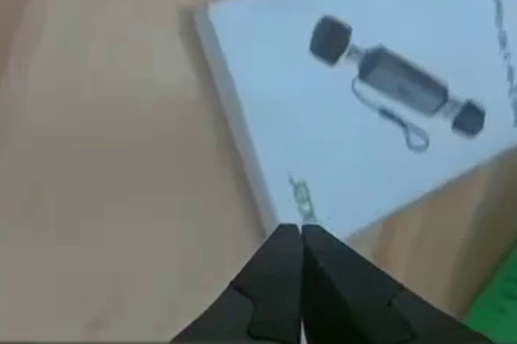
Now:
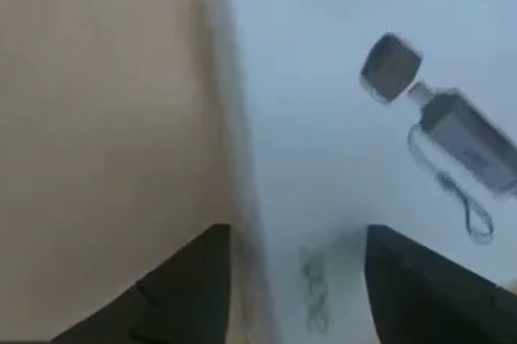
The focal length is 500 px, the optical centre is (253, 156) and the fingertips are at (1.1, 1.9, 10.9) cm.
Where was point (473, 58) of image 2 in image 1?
[393, 21]
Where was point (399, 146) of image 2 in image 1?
[346, 93]
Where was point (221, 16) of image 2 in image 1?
[206, 29]
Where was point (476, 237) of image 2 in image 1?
[415, 149]
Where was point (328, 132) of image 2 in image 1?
[298, 93]
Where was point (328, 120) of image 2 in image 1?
[296, 85]
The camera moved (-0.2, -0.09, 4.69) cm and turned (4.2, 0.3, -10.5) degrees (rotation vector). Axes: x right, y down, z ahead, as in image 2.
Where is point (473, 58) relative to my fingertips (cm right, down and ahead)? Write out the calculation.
Match in image 1: (393, 21)
Lens distortion: small
Without the rotation = (393, 21) rotated by (-4.2, -0.3, 10.5) degrees = (407, 86)
Disparity in x = 407 - 473 = -66 px
Pixels from centre = 407 - 253 = 154 px
Depth = (focal length * move right - pixels from centre * move ahead) / disparity = (500 * (-0.2) - 154 * 4.69) / (-66) = (-100 - 722.26) / (-66) = -822.26 / (-66) = 12.5 cm
Right of the camera = (x - centre x) * depth / focal length = (473 - 253) * 12.5 / 500 = 5.5 cm
Down from the camera = (y - centre y) * depth / focal length = (58 - 156) * 12.5 / 500 = -2.5 cm
Offset = (right, down, depth) - fingertips = (5.5, -2.5, 12.5) - (1.1, 1.9, 10.9) = (4.4, -4.4, 1.6) cm
Between the fingers? no
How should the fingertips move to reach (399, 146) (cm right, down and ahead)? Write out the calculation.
Match in image 1: (346, 93)
Lens distortion: small
Without the rotation = (346, 93) rotated by (-4.2, -0.3, 10.5) degrees = (349, 147)
Disparity in x = 349 - 399 = -50 px
Pixels from centre = 349 - 253 = 96 px
Depth = (focal length * move right - pixels from centre * move ahead) / disparity = (500 * (-0.2) - 96 * 4.69) / (-50) = (-100 - 450.24) / (-50) = -550.24 / (-50) = 11.0 cm
Right of the camera = (x - centre x) * depth / focal length = (399 - 253) * 11.0 / 500 = 3.2 cm
Down from the camera = (y - centre y) * depth / focal length = (146 - 156) * 11.0 / 500 = -0.2 cm
Offset = (right, down, depth) - fingertips = (3.2, -0.2, 11.0) - (1.1, 1.9, 10.9) = (2.1, -2.1, 0.1) cm
Between the fingers? no
